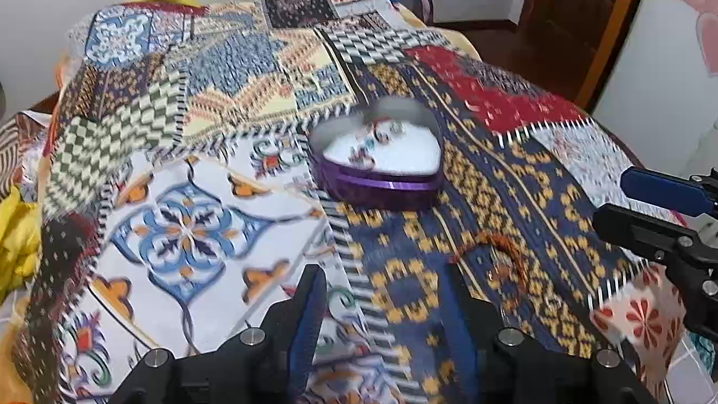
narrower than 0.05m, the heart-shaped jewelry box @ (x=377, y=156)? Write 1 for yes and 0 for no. 0
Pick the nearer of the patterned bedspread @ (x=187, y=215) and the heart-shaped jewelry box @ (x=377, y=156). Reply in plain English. Comparing how far the patterned bedspread @ (x=187, y=215) and the heart-shaped jewelry box @ (x=377, y=156) are from the camera, the nearer is the patterned bedspread.
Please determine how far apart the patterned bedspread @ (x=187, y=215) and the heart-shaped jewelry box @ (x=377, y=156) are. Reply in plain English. The real-world distance between the patterned bedspread @ (x=187, y=215) and the heart-shaped jewelry box @ (x=377, y=156) is approximately 0.142m.
